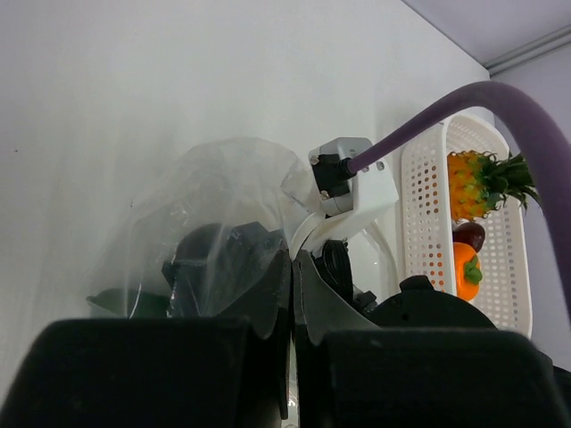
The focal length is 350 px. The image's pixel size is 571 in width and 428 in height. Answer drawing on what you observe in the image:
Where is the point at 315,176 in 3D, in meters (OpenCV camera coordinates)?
(0.014, -0.021, 0.193)

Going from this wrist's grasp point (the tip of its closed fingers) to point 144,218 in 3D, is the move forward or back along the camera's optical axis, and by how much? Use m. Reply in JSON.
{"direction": "forward", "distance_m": 0.146}

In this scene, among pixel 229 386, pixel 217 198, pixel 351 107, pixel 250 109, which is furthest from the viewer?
pixel 351 107

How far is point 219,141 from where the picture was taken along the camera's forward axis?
34.9 centimetres

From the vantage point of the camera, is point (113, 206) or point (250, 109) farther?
point (250, 109)

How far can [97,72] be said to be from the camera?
0.288m

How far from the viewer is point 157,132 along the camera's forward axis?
1.023 ft

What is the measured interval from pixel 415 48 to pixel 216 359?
0.695 m

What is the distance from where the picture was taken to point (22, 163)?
0.249 m

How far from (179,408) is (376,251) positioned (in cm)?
46.0

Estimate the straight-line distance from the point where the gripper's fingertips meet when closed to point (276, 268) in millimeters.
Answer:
31

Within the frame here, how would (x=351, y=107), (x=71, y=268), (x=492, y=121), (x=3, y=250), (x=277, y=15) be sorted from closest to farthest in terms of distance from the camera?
(x=3, y=250), (x=71, y=268), (x=277, y=15), (x=351, y=107), (x=492, y=121)

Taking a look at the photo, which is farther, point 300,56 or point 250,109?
point 300,56

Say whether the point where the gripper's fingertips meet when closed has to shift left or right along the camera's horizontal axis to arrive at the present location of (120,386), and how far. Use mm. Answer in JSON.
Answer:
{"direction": "left", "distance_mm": 16}

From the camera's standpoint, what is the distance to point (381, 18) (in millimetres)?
561

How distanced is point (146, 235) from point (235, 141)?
132 millimetres

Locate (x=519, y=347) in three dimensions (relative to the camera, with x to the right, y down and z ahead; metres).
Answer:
(0.022, 0.013, 0.033)

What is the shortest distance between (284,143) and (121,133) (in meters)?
0.173

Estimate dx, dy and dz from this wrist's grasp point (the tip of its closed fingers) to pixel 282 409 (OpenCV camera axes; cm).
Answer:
(-0.3, 2.5, -7.0)

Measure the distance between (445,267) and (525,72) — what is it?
627mm

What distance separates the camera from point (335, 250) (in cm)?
22.3

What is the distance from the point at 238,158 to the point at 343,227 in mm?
191

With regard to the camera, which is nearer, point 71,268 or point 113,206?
point 71,268

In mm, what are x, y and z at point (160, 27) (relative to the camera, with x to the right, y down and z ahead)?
(-123, -178, 327)

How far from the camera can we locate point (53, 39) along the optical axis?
0.271 meters

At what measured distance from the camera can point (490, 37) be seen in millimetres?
729

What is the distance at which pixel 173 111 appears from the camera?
0.324 meters
